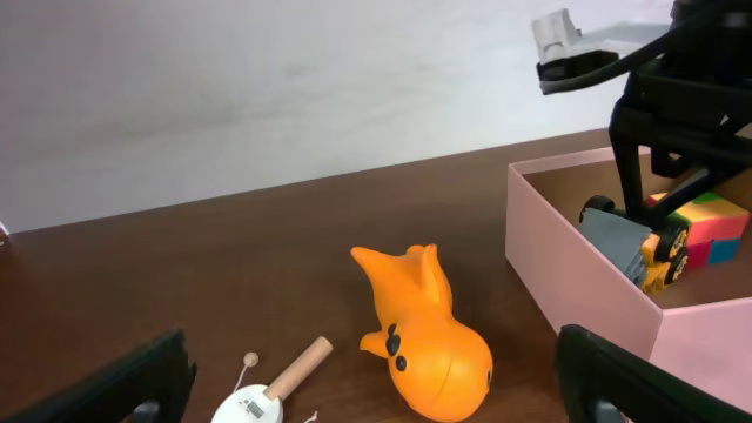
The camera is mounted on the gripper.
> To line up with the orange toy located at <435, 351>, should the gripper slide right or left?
right
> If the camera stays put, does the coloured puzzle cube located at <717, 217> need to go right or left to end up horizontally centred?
left
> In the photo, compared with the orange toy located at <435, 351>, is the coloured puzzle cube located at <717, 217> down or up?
up
